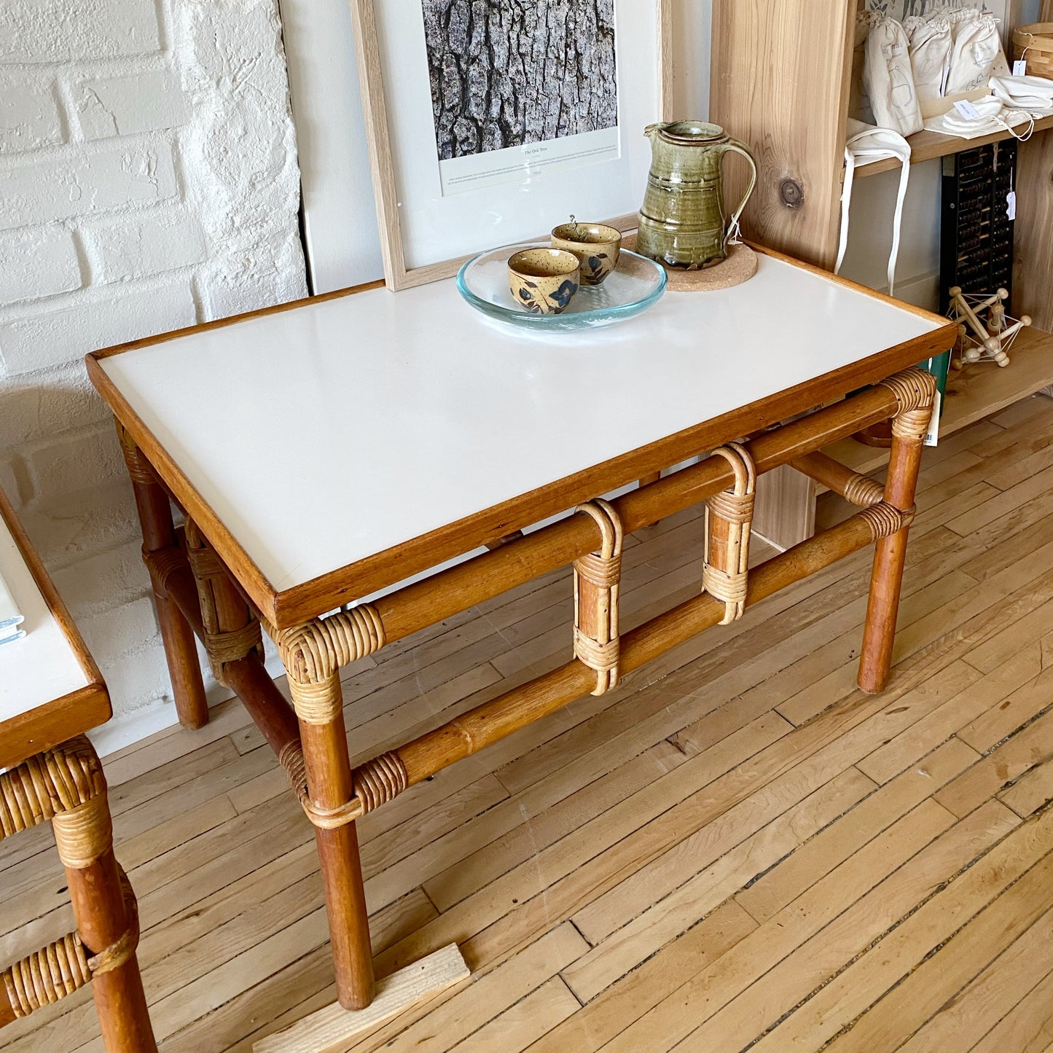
the cork trivet near (710,274) distance to camera:
2.2 metres
estimated depth of the green glazed pitcher near (688,195):
2.2 metres
the clear glass dish near (584,307) distance to camera:
2.1 metres
measured depth of the surface at (788,607):
2.6 metres
